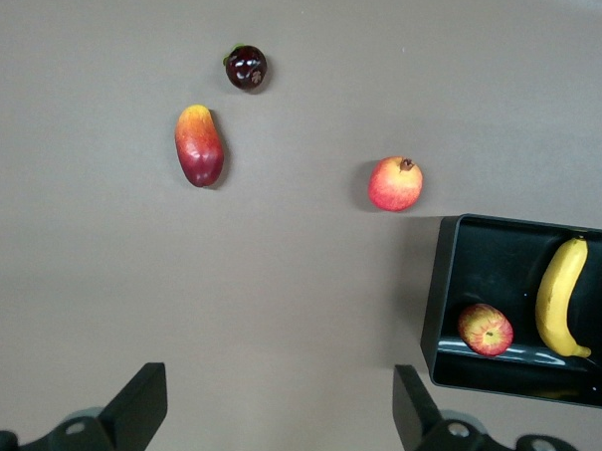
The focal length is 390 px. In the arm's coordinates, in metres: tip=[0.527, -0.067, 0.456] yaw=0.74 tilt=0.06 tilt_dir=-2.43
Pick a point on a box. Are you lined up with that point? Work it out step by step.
Box: pixel (441, 294)
Going straight down, the gripper lands at: (316, 252)
Error right in the image: about 0.181 m
Error up in the image: about -0.053 m
Image right, in the arm's axes = (cos(yaw), sin(yaw)) = (cos(0.74), sin(0.74)) = (0.738, 0.674)
Image up, in the arm's axes = (-sin(yaw), cos(yaw)) = (-0.674, 0.738)
Move = error right * image right + error up * image up = 0.181 * (0.738, 0.674) + (-0.053) * (-0.674, 0.738) = (0.169, 0.083) m
Goal = tip + move = (0.527, -0.067) + (0.169, 0.083) = (0.696, 0.016) m
Distance to move = sqrt(0.169^2 + 0.083^2) = 0.188 m
Lined up (within 0.02 m)? 0.188 >= 0.02, so no
